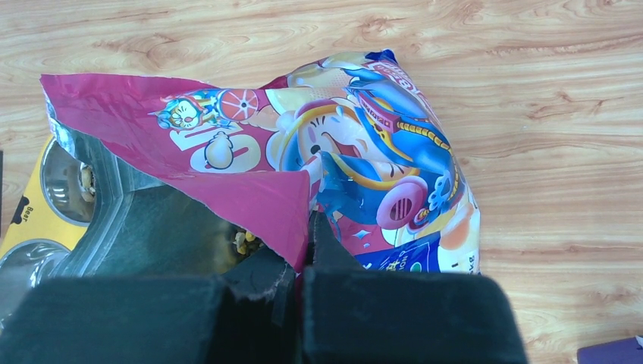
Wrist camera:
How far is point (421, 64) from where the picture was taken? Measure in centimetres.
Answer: 41.3 centimeters.
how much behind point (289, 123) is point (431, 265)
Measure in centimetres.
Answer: 3.1 centimeters.
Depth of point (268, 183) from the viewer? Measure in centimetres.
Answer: 11.9 centimeters.
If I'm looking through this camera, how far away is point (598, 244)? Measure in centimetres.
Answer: 37.9 centimeters.
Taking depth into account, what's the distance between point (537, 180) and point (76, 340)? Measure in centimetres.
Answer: 46.1 centimeters.
